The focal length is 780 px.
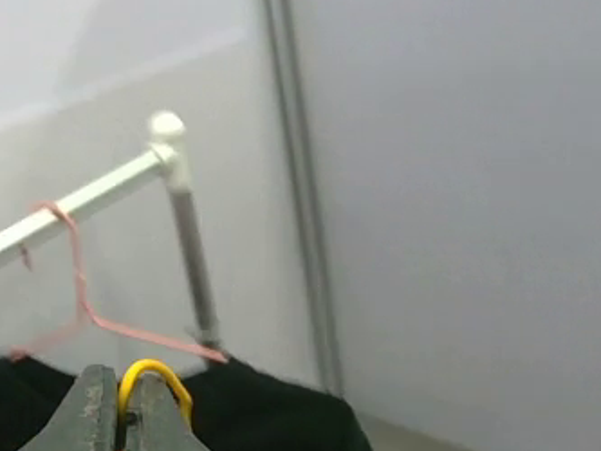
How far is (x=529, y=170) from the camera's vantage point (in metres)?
0.921

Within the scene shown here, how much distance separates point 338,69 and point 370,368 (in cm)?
43.4

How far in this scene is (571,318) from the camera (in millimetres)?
956

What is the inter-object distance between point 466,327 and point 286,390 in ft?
1.589

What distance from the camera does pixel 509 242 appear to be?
968 mm

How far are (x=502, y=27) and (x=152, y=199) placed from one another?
1.343 feet

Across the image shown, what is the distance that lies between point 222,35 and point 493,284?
0.442 metres

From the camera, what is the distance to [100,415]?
11.0 centimetres

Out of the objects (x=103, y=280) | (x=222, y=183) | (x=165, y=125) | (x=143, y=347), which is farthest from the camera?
(x=222, y=183)

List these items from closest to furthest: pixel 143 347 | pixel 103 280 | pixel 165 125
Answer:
1. pixel 165 125
2. pixel 103 280
3. pixel 143 347

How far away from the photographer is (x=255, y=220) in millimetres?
1056

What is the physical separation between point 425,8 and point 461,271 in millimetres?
316

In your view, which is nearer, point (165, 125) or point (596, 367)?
point (165, 125)

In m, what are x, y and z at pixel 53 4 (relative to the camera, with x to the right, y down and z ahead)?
(-0.250, -0.225, 0.776)

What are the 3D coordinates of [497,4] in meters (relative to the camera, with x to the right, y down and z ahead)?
(0.192, -0.222, 0.873)

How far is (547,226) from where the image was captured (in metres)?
0.933

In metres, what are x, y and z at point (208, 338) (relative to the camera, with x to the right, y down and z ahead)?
(-0.089, 0.109, 0.747)

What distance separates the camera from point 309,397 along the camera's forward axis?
23.89 inches

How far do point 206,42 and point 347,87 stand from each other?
18.4 centimetres

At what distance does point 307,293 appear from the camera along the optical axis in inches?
45.76

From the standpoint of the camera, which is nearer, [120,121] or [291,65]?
[120,121]

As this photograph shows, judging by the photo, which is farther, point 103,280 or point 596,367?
point 596,367

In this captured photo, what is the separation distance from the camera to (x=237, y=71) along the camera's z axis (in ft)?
3.284
